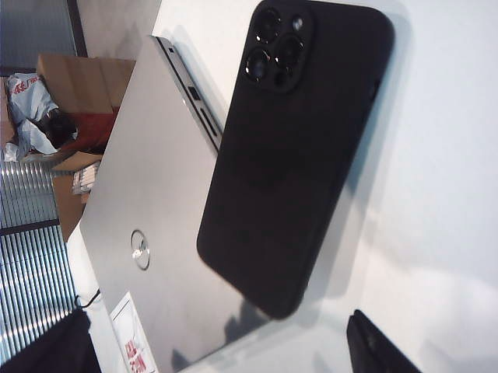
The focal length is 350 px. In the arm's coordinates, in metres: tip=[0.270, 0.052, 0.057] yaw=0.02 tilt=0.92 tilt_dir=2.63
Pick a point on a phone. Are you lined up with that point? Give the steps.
Phone: pixel (315, 56)
Going straight down, the gripper lands at: (408, 248)
Offset right in the image ≈ -0.044 m
Offset up in the image ≈ 0.089 m
Image right, in the arm's axes = (cos(yaw), sin(yaw)) = (cos(0.02), sin(0.02)) = (1.000, 0.020)
Image up, in the arm's axes = (-sin(yaw), cos(yaw)) = (-0.020, 1.000)
Move = offset right · image right + offset up · image up = -0.044 · (1.000, 0.020) + 0.089 · (-0.020, 1.000) = (-0.046, 0.088) m
Goal = tip + move = (0.270, 0.052) + (-0.046, 0.088) = (0.224, 0.140) m
Distance to move = √((-0.046)² + 0.088²) = 0.099 m
Lined up (within 0.02 m)? 0.099 ≥ 0.02, so no
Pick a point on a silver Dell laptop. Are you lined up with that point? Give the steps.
Silver Dell laptop: pixel (141, 221)
Going straight down, the gripper lands at: (408, 248)
Offset right in the image ≈ -0.243 m
Offset up in the image ≈ -0.031 m, after correcting for the viewing angle (in raw pixels, the point is above the landing spot)
Image right, in the arm's axes = (cos(yaw), sin(yaw)) = (cos(0.02), sin(0.02)) = (1.000, 0.020)
Image up, in the arm's axes = (-sin(yaw), cos(yaw)) = (-0.020, 1.000)
Move = offset right · image right + offset up · image up = -0.243 · (1.000, 0.020) + (-0.031) · (-0.020, 1.000) = (-0.242, -0.036) m
Goal = tip + move = (0.270, 0.052) + (-0.242, -0.036) = (0.028, 0.016) m
Distance to move = √((-0.242)² + (-0.036)²) = 0.245 m
Lined up (within 0.02 m)? 0.245 ≥ 0.02, so no
